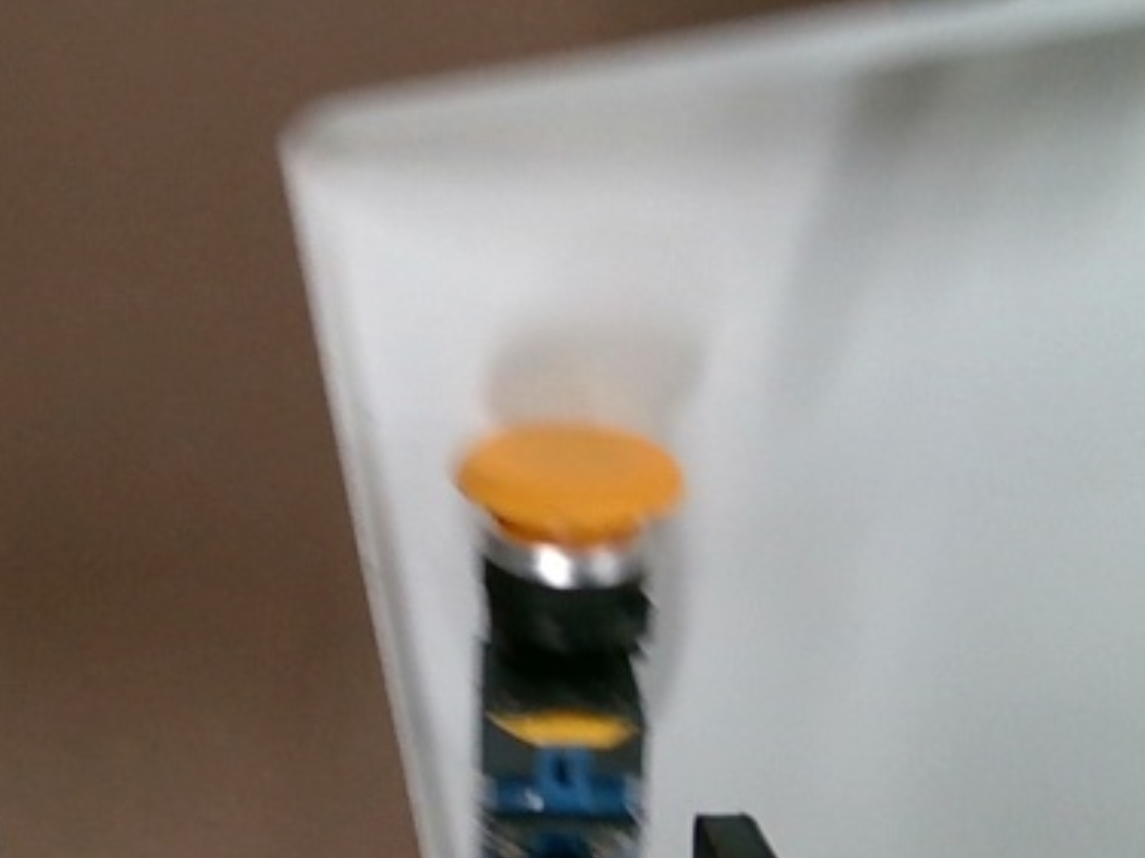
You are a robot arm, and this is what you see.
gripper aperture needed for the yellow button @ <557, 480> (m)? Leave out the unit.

0.024

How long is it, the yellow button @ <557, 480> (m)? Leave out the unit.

0.045

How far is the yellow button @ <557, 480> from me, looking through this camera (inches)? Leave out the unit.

9.7

